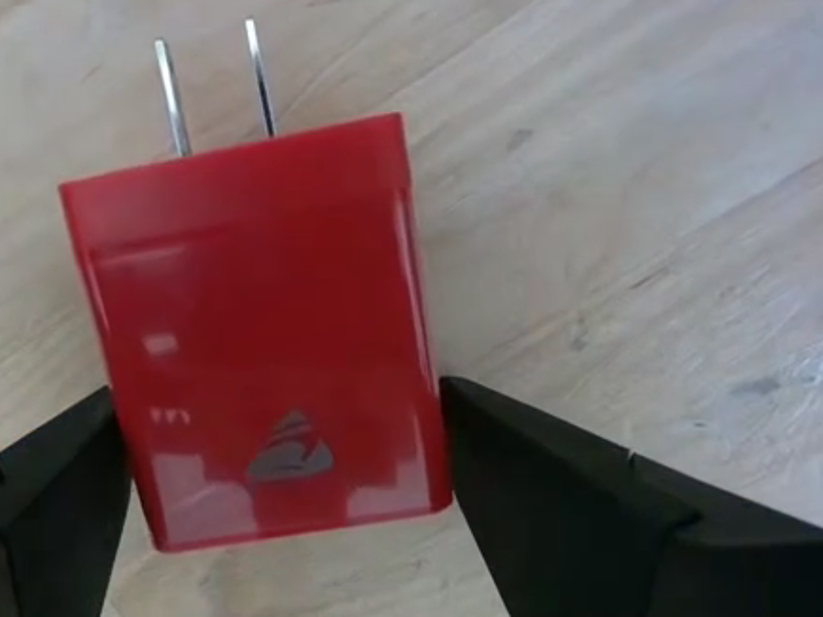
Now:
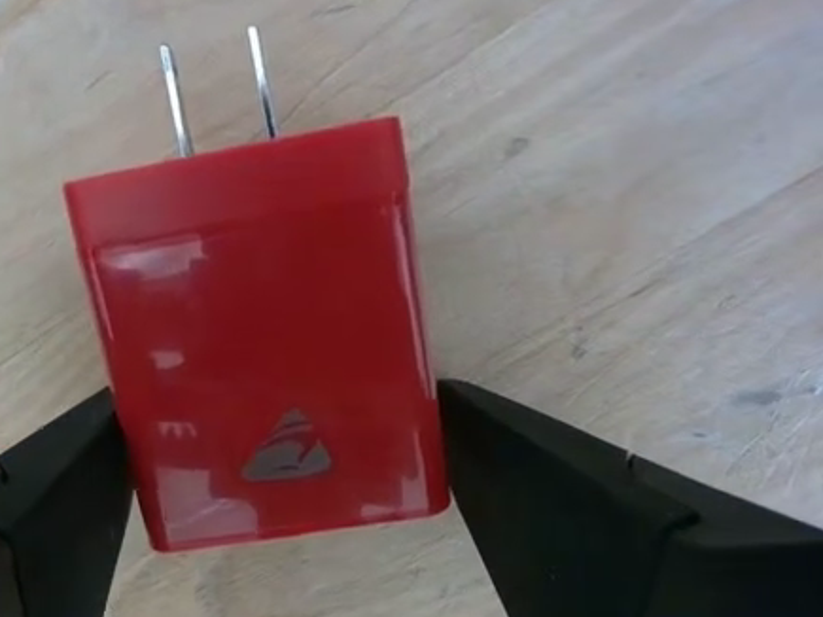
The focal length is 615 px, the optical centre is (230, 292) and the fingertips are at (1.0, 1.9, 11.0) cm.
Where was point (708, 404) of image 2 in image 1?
[708, 394]
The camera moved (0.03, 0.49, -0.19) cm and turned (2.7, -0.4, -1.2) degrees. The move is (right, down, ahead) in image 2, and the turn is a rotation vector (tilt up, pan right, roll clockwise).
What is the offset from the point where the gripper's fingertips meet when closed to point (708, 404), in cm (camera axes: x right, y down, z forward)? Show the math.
Same point in image 1: (708, 394)
Lens distortion: small
Without the rotation = (708, 394) rotated by (-2.7, 0.4, 1.2) degrees = (717, 435)
Parallax in y = 435 − 404 = 31 px
Pixels from centre = 435 − 292 = 143 px
Depth = (focal length × move down − pixels from centre × move ahead) ÷ parallax = (615 × 0.49 − 143 × (-0.19)) ÷ 31 = (301.35 − (-27.17)) ÷ 31 = 328.52 ÷ 31 = 10.6 cm
Right of the camera ≈ 8.4 cm
Down from the camera ≈ 2.0 cm
Offset = (right, down, depth) − fingertips = (8.4, 2.0, 10.6) − (1.0, 1.9, 11.0) = (7.4, 0.1, -0.4) cm
Would closing now pinch that exact spot? no
